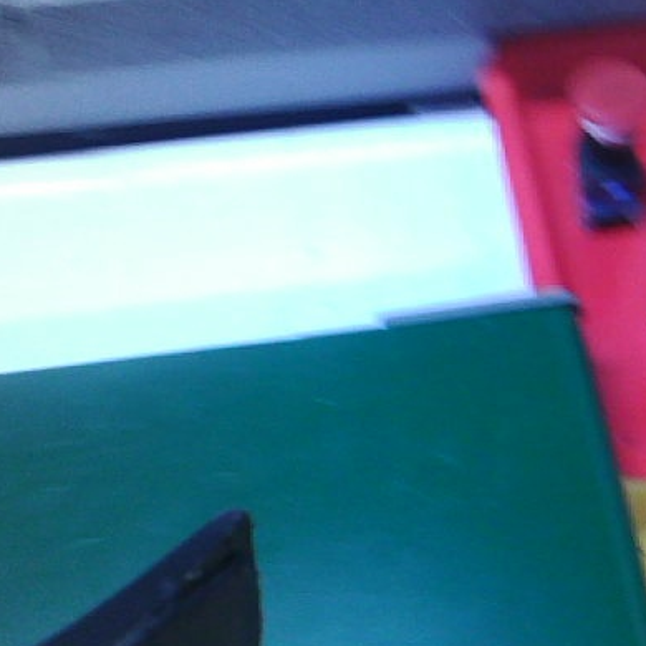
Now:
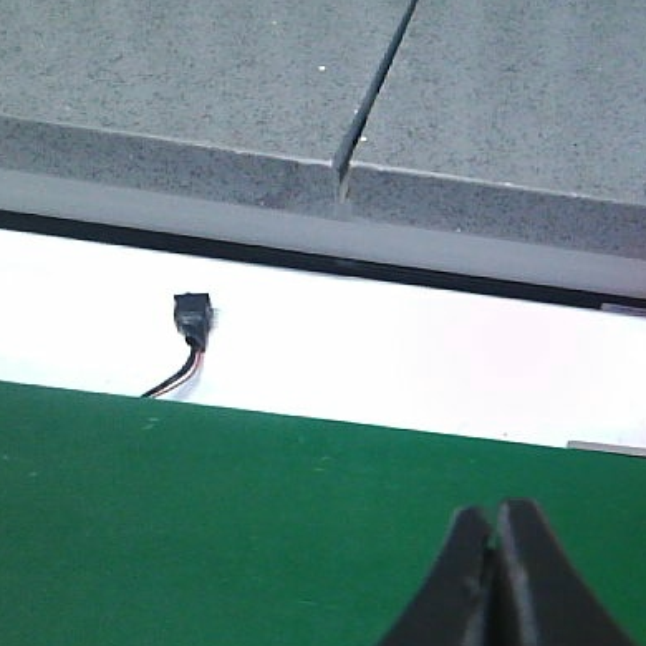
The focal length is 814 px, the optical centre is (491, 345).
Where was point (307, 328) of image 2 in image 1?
[43, 234]
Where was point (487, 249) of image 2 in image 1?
[245, 74]
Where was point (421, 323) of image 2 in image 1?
[190, 191]
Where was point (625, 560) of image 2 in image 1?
[467, 453]
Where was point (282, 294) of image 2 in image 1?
[1, 195]
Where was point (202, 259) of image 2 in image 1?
out of view
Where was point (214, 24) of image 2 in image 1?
out of view
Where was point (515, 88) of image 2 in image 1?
out of view
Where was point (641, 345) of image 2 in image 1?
[467, 148]
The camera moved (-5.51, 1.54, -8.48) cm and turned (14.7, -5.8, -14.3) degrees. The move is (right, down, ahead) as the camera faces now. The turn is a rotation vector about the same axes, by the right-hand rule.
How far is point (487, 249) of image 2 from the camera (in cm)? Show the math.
Match in image 1: (245, 74)
Lens distortion: small
Corrected for the turn = (245, 74) rotated by (-14.7, 5.8, 14.3) degrees = (387, 256)
Shift in x = 387 - 487 = -100 px
Pixels from centre = 387 - 491 = -104 px
Depth = (focal length * move right - pixels from centre * move ahead) / shift = (814 * (-5.51) - (-104) * (-8.48)) / (-100) = (-4485.14 - 881.92) / (-100) = -5367.06 / (-100) = 53.7 cm
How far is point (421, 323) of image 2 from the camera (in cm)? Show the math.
Match in image 1: (190, 191)
Lens distortion: small
Corrected for the turn = (190, 191) rotated by (-14.7, 5.8, 14.3) degrees = (305, 345)
Shift in x = 305 - 421 = -116 px
Pixels from centre = 305 - 491 = -186 px
Depth = (focal length * move right - pixels from centre * move ahead) / shift = (814 * (-5.51) - (-186) * (-8.48)) / (-116) = (-4485.14 - 1577.28) / (-116) = -6062.42 / (-116) = 52.3 cm
